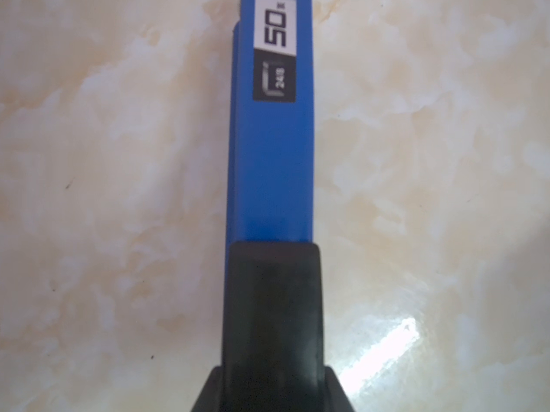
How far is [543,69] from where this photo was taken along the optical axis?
13.8 centimetres

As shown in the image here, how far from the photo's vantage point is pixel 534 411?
0.136m

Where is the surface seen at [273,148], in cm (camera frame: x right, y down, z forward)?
(0.0, -1.5, 8.4)

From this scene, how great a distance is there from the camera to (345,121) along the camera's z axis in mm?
130

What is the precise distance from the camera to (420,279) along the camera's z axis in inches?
5.20

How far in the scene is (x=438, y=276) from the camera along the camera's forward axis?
0.436ft

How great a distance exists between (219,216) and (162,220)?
24mm

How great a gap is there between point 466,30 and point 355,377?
0.507 feet

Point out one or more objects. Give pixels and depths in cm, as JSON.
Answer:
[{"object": "stapler", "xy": [270, 160], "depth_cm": 8.4}]

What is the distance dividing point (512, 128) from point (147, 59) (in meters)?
0.165

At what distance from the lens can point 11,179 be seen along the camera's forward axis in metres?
0.119

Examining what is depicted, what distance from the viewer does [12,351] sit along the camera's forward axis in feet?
0.387

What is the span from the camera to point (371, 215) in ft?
0.429

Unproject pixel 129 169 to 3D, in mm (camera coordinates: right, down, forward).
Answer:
(-61, -14, 123)

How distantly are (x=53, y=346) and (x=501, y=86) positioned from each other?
0.224m
